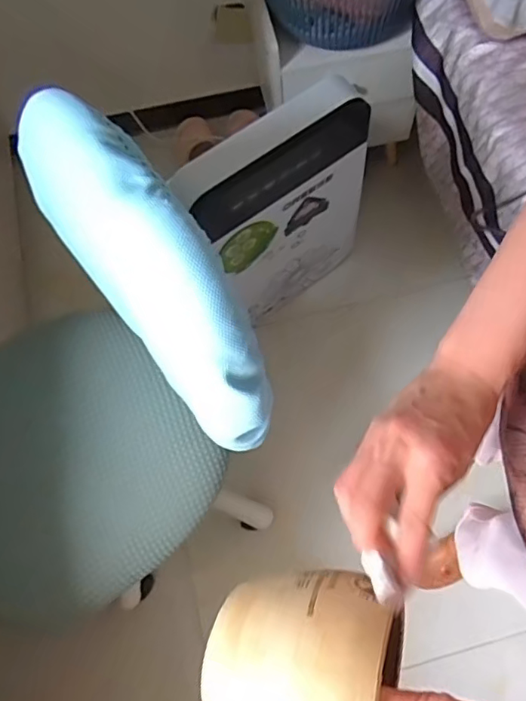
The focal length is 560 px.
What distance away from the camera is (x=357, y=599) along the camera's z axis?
1.057 feet

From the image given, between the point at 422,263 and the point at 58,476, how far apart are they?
3.656 ft

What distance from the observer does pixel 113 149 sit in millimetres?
490

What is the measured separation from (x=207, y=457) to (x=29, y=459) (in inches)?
10.10

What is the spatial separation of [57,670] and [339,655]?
4.040ft

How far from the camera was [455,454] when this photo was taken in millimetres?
317

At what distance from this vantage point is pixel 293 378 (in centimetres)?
141.1

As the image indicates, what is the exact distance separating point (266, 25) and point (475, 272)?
62.0 centimetres

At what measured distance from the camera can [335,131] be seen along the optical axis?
89.3cm

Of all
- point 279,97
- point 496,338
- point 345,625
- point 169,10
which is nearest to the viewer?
point 345,625

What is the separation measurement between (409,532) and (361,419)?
3.673 feet

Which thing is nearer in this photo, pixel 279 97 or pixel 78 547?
pixel 78 547

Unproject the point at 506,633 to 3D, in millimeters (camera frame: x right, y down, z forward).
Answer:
(521, 603, 1132)

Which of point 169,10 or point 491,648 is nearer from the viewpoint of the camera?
point 491,648

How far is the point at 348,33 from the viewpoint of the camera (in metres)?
1.007

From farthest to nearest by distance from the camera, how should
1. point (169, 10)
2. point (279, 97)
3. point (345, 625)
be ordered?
point (169, 10), point (279, 97), point (345, 625)

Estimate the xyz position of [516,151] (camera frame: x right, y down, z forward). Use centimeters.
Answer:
(41.7, -32.6, 86.4)

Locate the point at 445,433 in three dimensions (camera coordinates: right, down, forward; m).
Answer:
(0.109, 0.049, 0.318)

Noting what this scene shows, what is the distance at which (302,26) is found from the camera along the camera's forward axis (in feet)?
3.304

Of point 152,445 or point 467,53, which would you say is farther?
point 467,53

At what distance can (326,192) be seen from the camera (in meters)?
1.021

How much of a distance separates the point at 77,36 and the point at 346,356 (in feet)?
3.236

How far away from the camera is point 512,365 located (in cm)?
34.2
